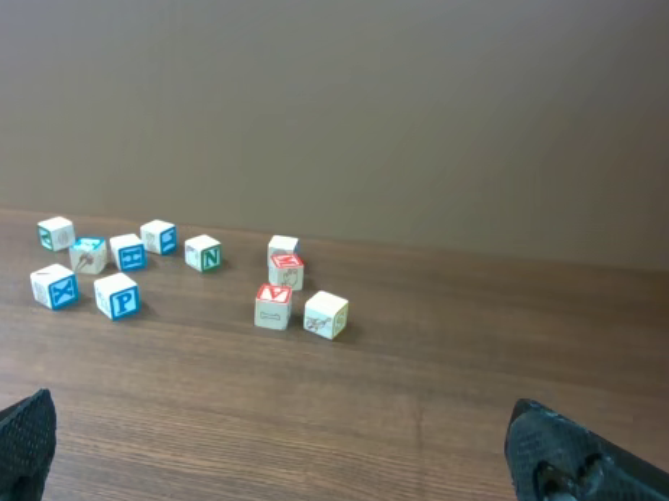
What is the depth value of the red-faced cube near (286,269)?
approx. 19.2 inches
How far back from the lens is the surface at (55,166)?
approx. 23.6 inches
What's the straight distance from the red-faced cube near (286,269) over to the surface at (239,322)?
approx. 3.2 inches
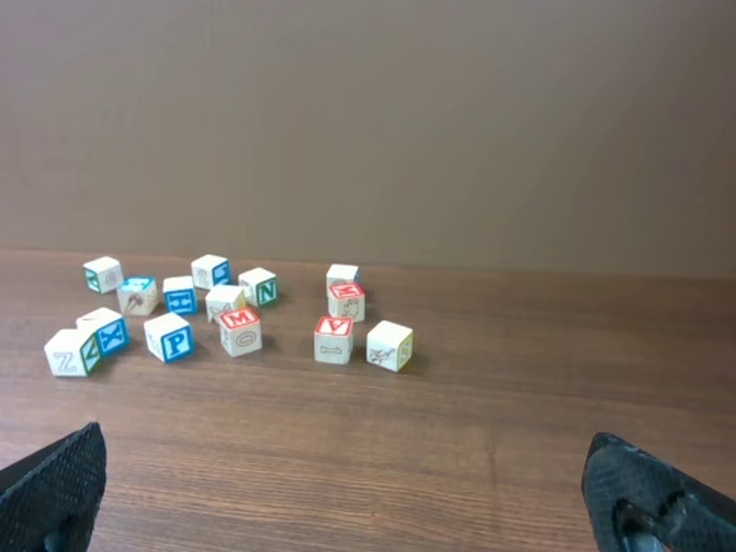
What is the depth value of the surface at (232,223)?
approx. 24.7 inches
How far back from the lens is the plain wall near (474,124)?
approx. 21.8 inches
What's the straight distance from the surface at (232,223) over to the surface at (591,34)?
approx. 17.8 inches
